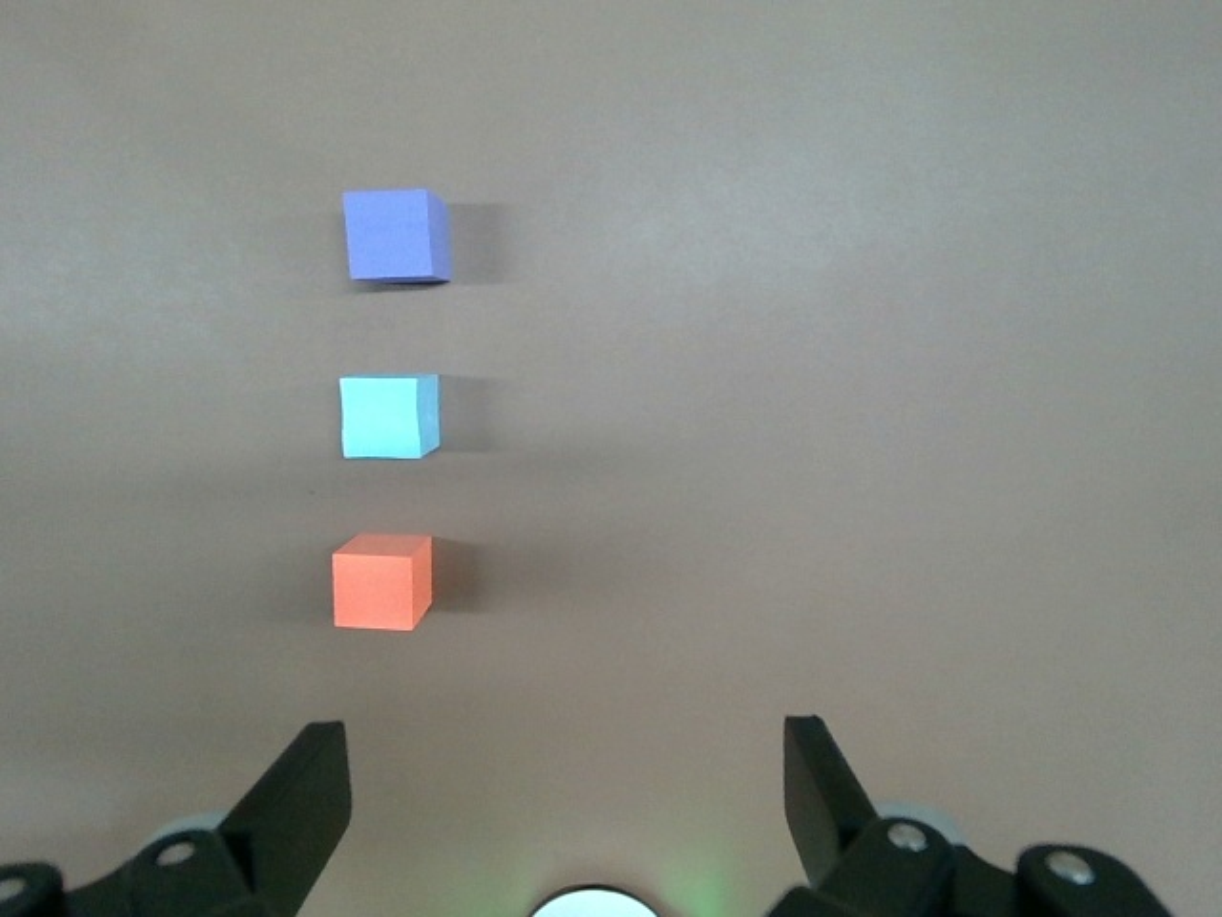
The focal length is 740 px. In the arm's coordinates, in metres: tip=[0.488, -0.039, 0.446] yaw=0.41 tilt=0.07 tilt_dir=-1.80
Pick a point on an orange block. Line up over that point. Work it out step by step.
Orange block: at (379, 572)
Where the gripper would land: (619, 439)
Error right in the image ≈ -0.187 m
Error up in the image ≈ -0.093 m
Image right, in the arm's axes = (cos(yaw), sin(yaw)) = (cos(0.41), sin(0.41)) = (0.917, 0.399)
Image up, in the arm's axes = (-sin(yaw), cos(yaw)) = (-0.399, 0.917)
Move = error right × image right + error up × image up = -0.187 × (0.917, 0.399) + (-0.093) × (-0.399, 0.917) = (-0.134, -0.160) m
Target = tip + move = (0.488, -0.039) + (-0.134, -0.160) = (0.354, -0.199) m
Length of the move = √((-0.134)² + (-0.160)²) = 0.209 m
Lined up already (within 0.02 m)? 0.209 ≥ 0.02, so no
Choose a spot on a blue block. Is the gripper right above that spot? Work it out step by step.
Blue block: at (396, 228)
Where the gripper would land: (619, 439)
Error right in the image ≈ -0.155 m
Error up in the image ≈ 0.162 m
Image right, in the arm's axes = (cos(yaw), sin(yaw)) = (cos(0.41), sin(0.41)) = (0.917, 0.399)
Image up, in the arm's axes = (-sin(yaw), cos(yaw)) = (-0.399, 0.917)
Move = error right × image right + error up × image up = -0.155 × (0.917, 0.399) + 0.162 × (-0.399, 0.917) = (-0.207, 0.087) m
Target = tip + move = (0.488, -0.039) + (-0.207, 0.087) = (0.281, 0.048) m
Length of the move = √((-0.207)² + 0.087²) = 0.225 m
Lined up (within 0.02 m)? 0.225 ≥ 0.02, so no
